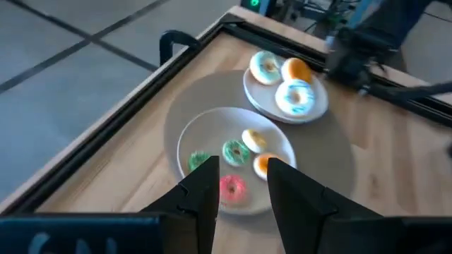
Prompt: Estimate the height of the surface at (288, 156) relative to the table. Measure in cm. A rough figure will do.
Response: It's 3 cm up.

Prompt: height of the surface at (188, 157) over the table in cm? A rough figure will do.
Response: It's 2 cm up.

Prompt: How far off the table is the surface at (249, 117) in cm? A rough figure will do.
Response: It's 3 cm up.

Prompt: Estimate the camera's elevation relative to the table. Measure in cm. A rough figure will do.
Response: The camera is at 35 cm.

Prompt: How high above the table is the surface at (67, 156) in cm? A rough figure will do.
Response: It's 2 cm up.

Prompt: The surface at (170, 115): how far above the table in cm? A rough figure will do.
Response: It's 0 cm up.

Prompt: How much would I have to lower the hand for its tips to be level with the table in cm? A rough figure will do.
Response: The tips are 25 cm up.

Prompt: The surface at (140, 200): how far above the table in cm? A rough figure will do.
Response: It's 0 cm up.

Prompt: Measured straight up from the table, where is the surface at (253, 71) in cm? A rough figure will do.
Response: Its height is 3 cm.

